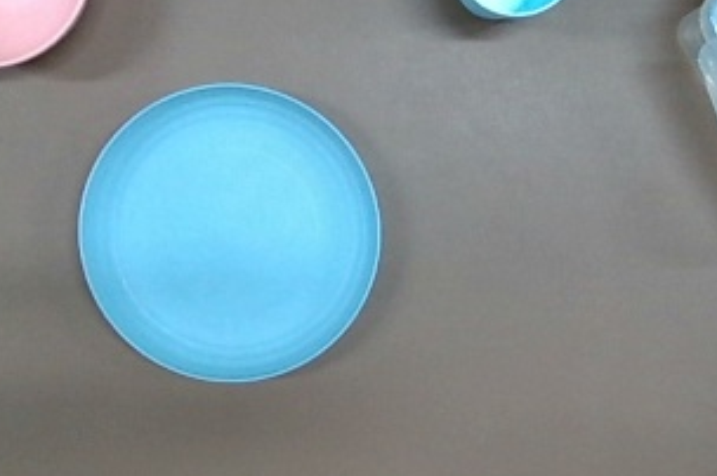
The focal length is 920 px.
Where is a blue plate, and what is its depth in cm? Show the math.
Pixel: (229, 229)
Edge pixels: (79, 233), (380, 233)
Apparent size = 380 − 79 = 301 px
Physical size ≈ 20.4 cm
Depth = focal length × physical size ÷ apparent size = 920 × 20.4 ÷ 301 = 62.4 cm
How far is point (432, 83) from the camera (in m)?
0.623
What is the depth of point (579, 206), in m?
0.637
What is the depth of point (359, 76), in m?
0.621
